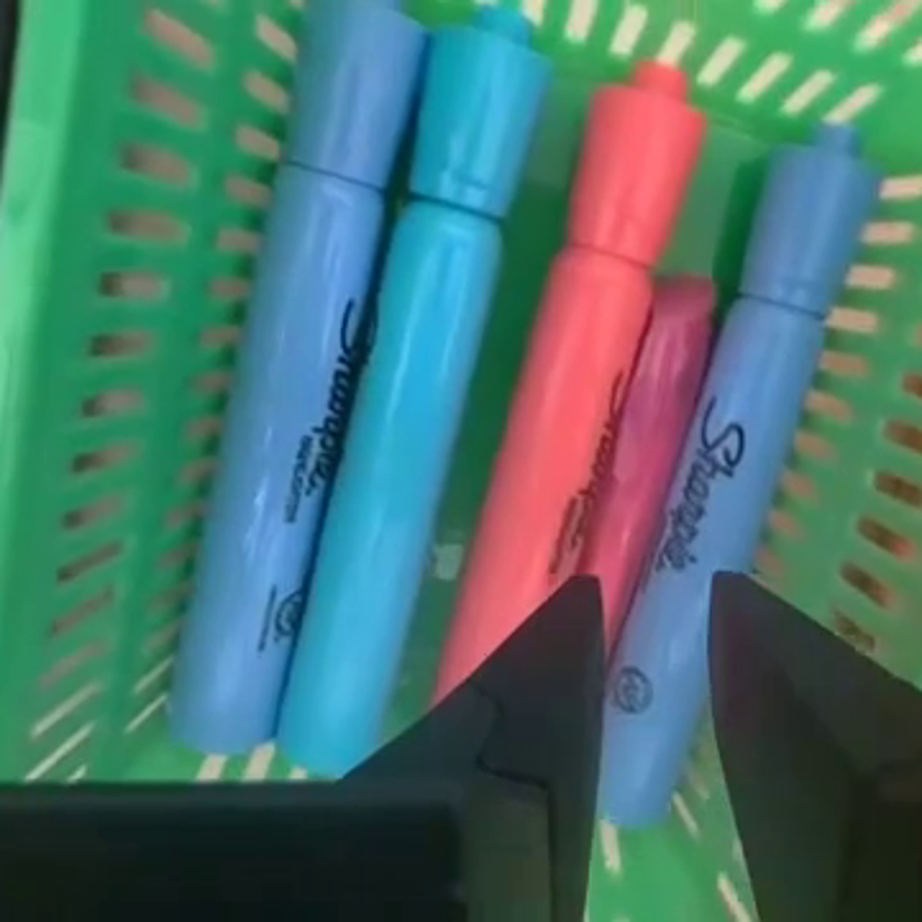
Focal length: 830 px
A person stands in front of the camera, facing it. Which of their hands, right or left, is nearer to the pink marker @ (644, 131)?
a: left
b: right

a

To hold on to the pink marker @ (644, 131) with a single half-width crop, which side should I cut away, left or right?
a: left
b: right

a

